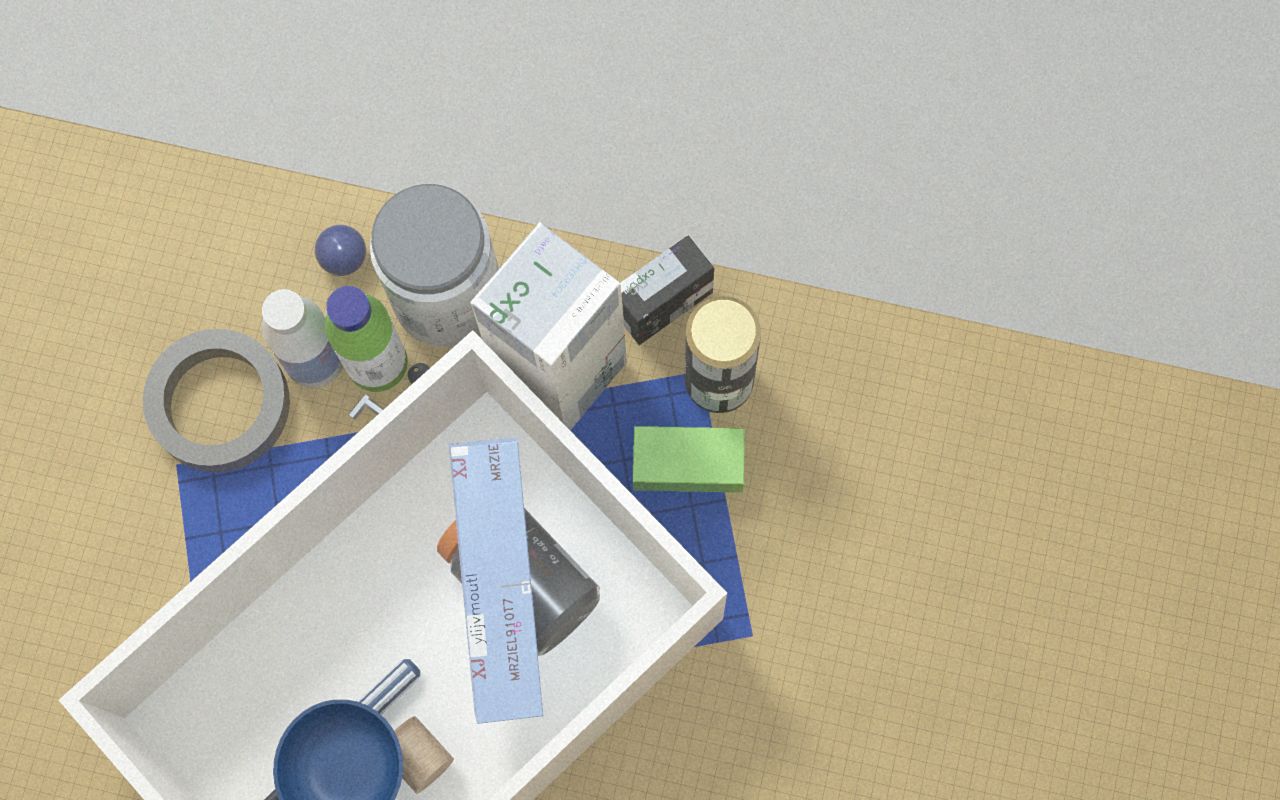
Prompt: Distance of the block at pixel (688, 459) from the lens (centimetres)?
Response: 146 cm

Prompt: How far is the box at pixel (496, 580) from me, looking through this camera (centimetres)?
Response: 136 cm

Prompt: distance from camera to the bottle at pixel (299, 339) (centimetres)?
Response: 142 cm

